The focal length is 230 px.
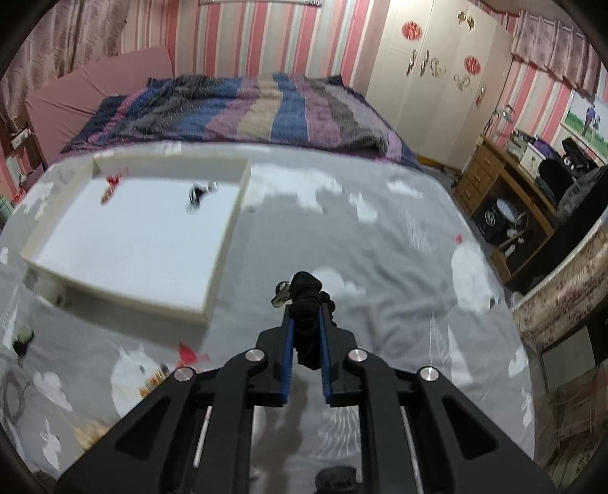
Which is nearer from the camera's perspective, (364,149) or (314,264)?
(314,264)

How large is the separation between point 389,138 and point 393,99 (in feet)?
4.127

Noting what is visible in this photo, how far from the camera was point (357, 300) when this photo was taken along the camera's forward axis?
24.6cm

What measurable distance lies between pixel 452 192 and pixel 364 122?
1.535m

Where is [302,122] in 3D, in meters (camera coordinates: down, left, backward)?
(-0.632, 0.012, -1.050)

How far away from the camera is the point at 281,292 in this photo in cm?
14.6

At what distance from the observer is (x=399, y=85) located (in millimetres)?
1726

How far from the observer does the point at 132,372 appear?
15.0cm

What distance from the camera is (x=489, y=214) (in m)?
1.632

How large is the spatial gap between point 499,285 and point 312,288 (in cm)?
37.0

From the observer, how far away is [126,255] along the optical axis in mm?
224

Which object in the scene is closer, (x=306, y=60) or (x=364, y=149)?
(x=364, y=149)

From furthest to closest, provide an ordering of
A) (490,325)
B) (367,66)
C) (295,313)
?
(367,66)
(490,325)
(295,313)

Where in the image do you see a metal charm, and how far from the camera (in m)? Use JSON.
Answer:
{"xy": [279, 295], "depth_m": 0.146}

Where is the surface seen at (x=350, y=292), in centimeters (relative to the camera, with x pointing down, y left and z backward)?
(4.7, -5.0, -25.1)

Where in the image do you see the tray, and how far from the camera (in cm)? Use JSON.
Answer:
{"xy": [224, 243], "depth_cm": 23.6}

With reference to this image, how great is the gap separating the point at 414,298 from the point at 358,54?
9.433 feet

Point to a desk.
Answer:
(505, 182)

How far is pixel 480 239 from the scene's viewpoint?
1.684m

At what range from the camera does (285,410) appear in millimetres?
164
